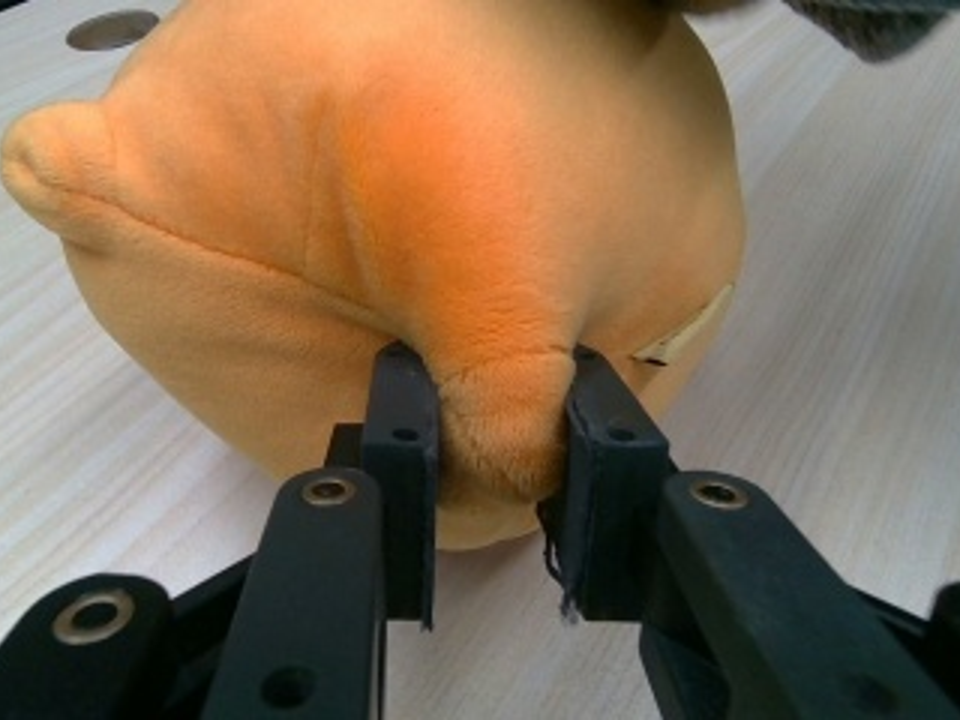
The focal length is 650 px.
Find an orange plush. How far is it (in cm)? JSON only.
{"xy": [394, 226], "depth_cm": 8.3}
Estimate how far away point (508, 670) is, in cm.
13.4
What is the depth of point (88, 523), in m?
0.16
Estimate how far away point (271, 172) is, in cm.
10.1
